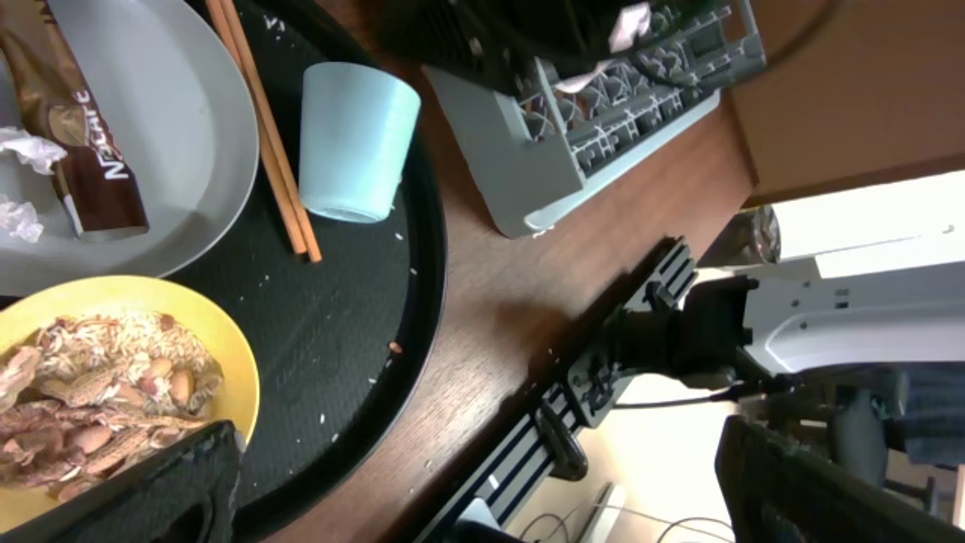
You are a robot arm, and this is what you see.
> Which side would I find the yellow bowl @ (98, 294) on relative to my fingers, left or right? Use a full sentence.
To grasp the yellow bowl, the jaws have to slide left.
